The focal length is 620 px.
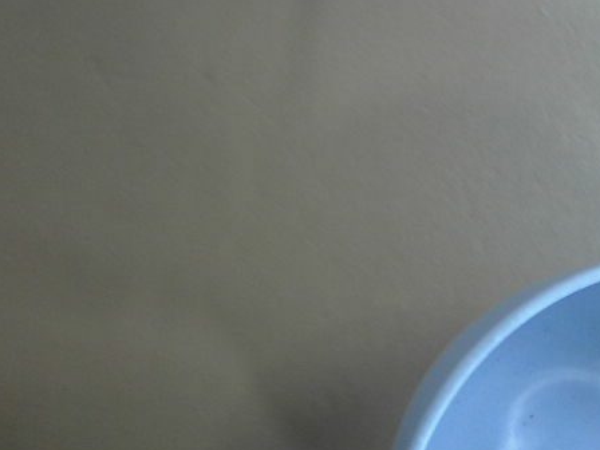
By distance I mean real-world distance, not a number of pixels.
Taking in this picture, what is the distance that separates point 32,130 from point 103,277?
5.4 cm

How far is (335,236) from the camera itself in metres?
0.220

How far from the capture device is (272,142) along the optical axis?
21.5 cm

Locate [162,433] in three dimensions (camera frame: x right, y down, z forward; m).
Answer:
(-0.047, 0.071, 0.220)

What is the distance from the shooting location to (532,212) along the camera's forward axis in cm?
22.5

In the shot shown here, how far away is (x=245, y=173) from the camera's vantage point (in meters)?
0.215

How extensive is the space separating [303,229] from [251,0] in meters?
0.080

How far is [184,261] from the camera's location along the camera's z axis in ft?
0.707

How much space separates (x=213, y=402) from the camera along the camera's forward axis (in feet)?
0.723

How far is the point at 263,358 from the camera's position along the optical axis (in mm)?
222

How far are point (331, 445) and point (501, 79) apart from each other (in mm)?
145

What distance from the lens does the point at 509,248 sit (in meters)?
0.225

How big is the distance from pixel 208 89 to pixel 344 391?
0.117m

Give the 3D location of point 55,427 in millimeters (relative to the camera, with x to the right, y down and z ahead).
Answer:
(-82, 68, 218)

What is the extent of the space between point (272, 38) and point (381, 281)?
0.093 m

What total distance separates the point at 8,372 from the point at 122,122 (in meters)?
0.091

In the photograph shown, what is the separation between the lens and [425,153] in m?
0.221

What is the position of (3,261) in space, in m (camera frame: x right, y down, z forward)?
(-0.098, 0.012, 0.213)
